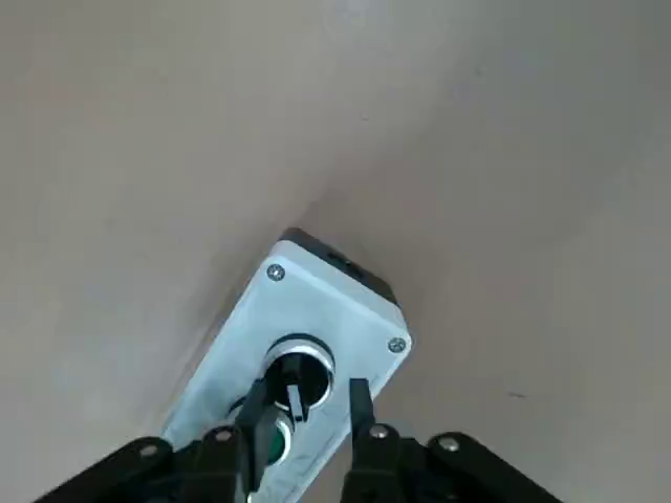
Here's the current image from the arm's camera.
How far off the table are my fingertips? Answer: Approx. 7.8 cm
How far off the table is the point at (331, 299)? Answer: Approx. 6.5 cm
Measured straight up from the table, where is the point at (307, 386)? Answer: Approx. 7.5 cm
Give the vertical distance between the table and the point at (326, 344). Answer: Approx. 6.6 cm
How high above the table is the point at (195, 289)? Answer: Approx. 0.0 cm
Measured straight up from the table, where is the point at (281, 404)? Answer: Approx. 7.7 cm
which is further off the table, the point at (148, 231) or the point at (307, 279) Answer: The point at (307, 279)
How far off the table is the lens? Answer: Approx. 21.7 cm
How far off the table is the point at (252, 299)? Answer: Approx. 6.5 cm
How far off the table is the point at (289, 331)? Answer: Approx. 6.5 cm
